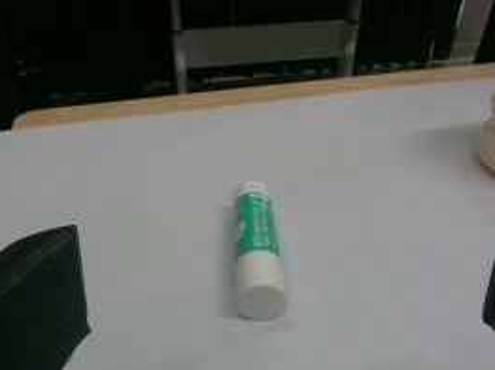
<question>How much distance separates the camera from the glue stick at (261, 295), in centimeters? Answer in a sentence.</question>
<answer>The distance between the lens and the glue stick at (261, 295) is 20 centimeters.</answer>
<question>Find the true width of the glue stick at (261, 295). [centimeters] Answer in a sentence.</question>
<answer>Edge to edge, the glue stick at (261, 295) spans 2 centimeters.</answer>
